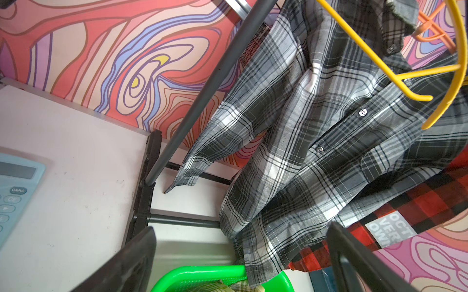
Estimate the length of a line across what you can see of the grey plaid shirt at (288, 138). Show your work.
Actual size ~ 36.5 cm
Edges: (225, 98), (386, 201)
Size in pixels = sqrt((386 - 225)**2 + (201 - 98)**2) = 191 px
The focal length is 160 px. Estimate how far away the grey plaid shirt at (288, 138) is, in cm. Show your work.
Depth = focal length * actual size / size in pixels = 160 * 36.5 / 191 = 30.6 cm
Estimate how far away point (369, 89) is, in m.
0.289
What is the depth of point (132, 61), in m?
0.440
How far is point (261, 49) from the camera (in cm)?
29.5
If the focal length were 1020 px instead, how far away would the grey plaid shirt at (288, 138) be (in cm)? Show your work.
Depth = focal length * actual size / size in pixels = 1020 * 36.5 / 191 = 194.9 cm
